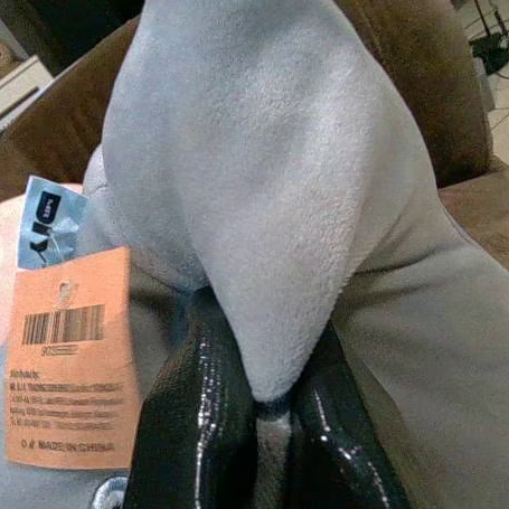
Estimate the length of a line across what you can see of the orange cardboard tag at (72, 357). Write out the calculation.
Real size ~ 4.8 cm
Edge pixels: (72, 260), (72, 469)
Size in pixels = 469 - 260 = 209 px
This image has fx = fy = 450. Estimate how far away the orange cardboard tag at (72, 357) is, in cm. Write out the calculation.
Depth = focal length * real size / size in pixels = 450 * 4.8 / 209 = 10.3 cm
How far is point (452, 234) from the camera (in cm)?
11.1
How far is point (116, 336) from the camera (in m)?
0.10
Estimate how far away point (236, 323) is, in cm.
7.0
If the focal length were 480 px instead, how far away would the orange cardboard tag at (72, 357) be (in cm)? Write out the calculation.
Depth = focal length * real size / size in pixels = 480 * 4.8 / 209 = 11.0 cm
